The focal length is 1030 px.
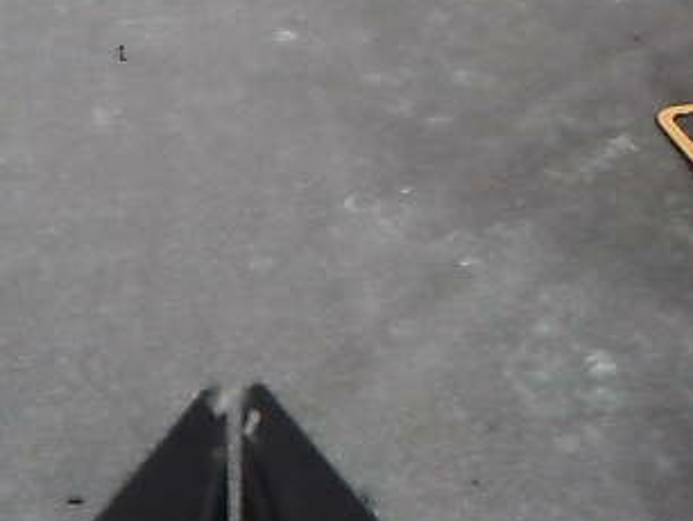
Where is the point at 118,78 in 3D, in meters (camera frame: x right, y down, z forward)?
(-0.099, -0.079, 0.437)

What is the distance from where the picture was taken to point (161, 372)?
297 millimetres

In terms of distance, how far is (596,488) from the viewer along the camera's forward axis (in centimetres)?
27.5

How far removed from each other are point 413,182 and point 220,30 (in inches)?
5.94

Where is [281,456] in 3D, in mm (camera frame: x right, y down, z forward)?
(-6, 19, 104)

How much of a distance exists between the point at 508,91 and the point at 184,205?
0.512 ft

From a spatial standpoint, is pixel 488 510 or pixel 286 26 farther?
pixel 286 26

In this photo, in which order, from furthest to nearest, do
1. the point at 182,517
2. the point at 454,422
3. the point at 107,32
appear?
the point at 107,32, the point at 454,422, the point at 182,517

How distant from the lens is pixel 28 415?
281 millimetres

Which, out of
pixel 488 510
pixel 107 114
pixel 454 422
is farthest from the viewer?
pixel 107 114

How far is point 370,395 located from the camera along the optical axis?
11.62 inches

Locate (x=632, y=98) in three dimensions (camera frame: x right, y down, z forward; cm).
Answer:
(11.8, -6.8, 44.0)

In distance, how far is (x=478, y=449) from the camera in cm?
28.3

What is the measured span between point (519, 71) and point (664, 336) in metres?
0.170

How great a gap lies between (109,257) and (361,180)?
0.099 m

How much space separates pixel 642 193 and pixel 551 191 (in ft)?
0.104

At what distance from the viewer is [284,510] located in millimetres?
93

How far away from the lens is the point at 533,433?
0.288m

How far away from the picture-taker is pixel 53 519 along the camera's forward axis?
0.835ft

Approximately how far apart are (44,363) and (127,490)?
8.32 inches

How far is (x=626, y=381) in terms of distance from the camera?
30.7 cm

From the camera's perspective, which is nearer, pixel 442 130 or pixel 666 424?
pixel 666 424

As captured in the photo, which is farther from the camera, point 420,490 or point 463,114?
point 463,114
